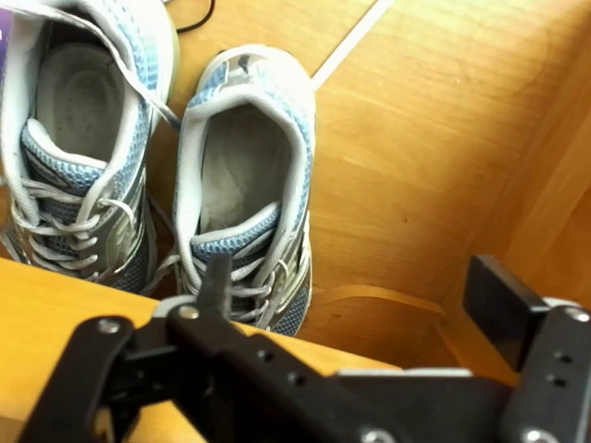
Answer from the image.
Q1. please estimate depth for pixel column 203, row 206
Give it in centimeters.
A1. Approximately 27.7 centimeters

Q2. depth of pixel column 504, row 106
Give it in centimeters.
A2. Approximately 35.2 centimeters

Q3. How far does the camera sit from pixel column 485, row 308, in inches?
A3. Approximately 6.0 inches

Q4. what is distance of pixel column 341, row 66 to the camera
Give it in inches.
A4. Approximately 12.7 inches

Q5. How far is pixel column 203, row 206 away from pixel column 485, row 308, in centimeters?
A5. Approximately 17.7 centimeters

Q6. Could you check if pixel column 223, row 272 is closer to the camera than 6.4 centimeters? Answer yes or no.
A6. No

